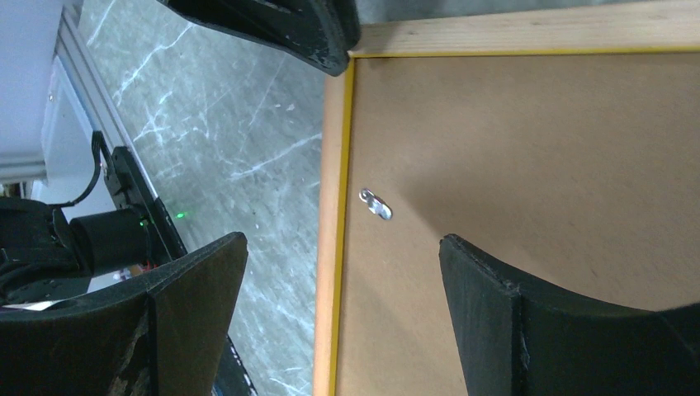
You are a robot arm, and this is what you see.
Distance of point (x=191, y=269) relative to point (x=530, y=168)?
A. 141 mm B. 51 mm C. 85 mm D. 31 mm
A.
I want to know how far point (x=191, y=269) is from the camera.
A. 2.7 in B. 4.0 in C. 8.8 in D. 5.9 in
B.
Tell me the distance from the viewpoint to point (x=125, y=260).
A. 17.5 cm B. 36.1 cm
B.
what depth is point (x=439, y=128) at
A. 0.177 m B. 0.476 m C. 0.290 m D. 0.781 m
A.
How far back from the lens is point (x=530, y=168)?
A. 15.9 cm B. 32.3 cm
A.
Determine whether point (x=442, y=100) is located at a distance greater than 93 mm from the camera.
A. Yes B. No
A.
